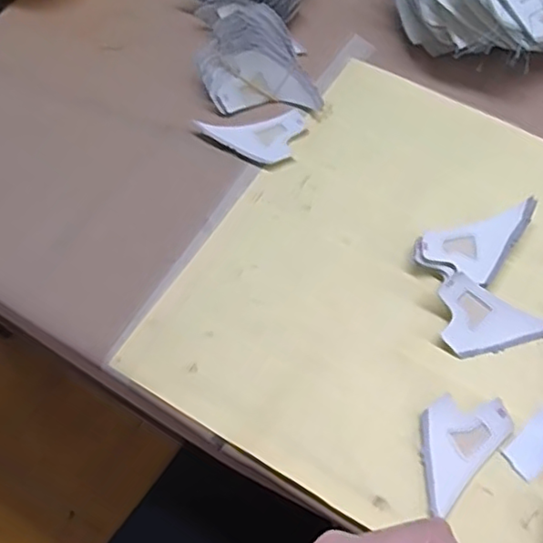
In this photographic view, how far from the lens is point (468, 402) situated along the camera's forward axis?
0.376m

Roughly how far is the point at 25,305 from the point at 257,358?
0.621ft

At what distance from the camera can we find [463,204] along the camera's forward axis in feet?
1.448

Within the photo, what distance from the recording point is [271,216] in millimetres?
463

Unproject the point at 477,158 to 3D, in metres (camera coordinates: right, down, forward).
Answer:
(0.157, -0.085, 0.461)

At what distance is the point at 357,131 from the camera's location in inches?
19.28

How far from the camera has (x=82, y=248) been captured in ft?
1.630

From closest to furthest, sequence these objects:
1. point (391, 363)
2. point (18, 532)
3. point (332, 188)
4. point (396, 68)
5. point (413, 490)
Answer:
point (413, 490) < point (391, 363) < point (332, 188) < point (396, 68) < point (18, 532)

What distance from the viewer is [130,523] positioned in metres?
0.563

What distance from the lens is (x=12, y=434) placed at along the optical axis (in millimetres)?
1142

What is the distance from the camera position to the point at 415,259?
1.365ft

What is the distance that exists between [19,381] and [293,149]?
880 millimetres

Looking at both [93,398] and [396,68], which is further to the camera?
[93,398]

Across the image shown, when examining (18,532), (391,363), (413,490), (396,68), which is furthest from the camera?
(18,532)

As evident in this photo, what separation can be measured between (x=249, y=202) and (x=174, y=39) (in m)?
0.165

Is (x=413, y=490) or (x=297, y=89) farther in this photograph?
(x=297, y=89)

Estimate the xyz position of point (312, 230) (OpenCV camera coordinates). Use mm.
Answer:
(31, -29, 457)

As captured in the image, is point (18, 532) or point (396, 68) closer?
point (396, 68)

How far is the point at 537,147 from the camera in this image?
1.491 feet

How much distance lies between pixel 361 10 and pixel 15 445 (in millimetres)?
945

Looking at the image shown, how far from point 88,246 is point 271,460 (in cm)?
22.4

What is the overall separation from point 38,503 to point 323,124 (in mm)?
889

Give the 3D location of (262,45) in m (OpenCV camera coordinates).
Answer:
(-0.005, -0.171, 0.483)
